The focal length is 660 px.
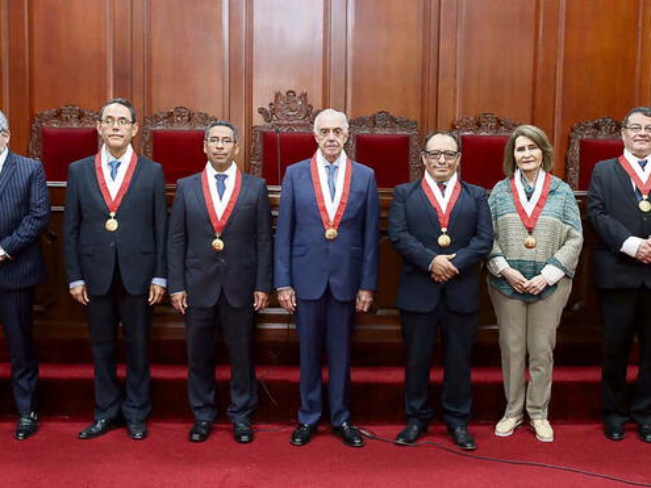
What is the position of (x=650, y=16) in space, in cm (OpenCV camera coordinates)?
(259, -181, 527)

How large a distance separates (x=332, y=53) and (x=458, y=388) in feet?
10.9

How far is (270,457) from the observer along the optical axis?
2719mm

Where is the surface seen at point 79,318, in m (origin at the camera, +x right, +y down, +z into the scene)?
(-1.25, 0.38, 3.38)

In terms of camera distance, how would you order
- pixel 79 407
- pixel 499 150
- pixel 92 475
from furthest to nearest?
pixel 499 150, pixel 79 407, pixel 92 475

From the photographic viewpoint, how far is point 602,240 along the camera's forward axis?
292 cm

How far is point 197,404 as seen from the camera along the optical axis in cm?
290

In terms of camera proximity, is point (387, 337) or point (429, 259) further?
point (387, 337)

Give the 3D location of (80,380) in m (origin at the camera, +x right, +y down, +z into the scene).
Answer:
(-1.16, 0.65, 3.16)

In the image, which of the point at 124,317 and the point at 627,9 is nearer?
the point at 124,317

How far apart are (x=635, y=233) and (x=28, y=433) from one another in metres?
2.79

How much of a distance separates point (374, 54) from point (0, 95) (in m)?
2.98

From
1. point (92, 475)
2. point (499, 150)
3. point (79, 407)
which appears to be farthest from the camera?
point (499, 150)

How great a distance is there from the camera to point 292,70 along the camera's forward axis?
5354 millimetres

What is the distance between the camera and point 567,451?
9.18 feet

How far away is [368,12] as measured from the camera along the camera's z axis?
5.32m

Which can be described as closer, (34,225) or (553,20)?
(34,225)

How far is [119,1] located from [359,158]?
2.30 metres

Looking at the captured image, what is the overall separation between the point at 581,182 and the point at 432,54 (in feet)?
5.17

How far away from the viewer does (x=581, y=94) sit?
5380mm

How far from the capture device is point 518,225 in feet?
9.40

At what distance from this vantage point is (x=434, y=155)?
2.80 meters

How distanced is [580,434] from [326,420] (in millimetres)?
1155
